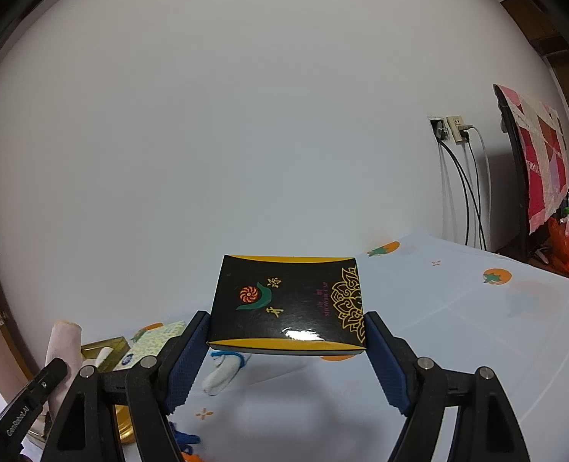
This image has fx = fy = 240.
(1) What's the range from the camera to the surface at x=186, y=208? (in mm) No need to be exact.
Solution: 487 mm
(2) Give me the depth of the surface at x=467, y=204. (in mm) No need to be exact.
Solution: 568 mm
(3) How far is the surface at x=442, y=167 beyond the surface at x=217, y=138 as seen from the camera? (in mm) No need to be exact.
Solution: 84 mm
(4) how far away is the surface at x=402, y=181 from the camera in this shot
(in mm) No need to be exact.
Solution: 546 mm
(5) Find the distance between the surface at x=392, y=359 and the camera. (in mm) No need to be exact.
Solution: 70 mm
(6) Could you estimate how far the surface at x=280, y=423 is from the camera? (in mm) No need to be exact.
Solution: 162 mm
(7) How far is the surface at x=467, y=204 to the surface at x=217, y=138? (in mm) No need to be exact.
Solution: 731 mm
(8) How much is the distance from the surface at x=280, y=423 to the surface at x=442, y=167? (in mm) No need to be exact.
Solution: 719 mm
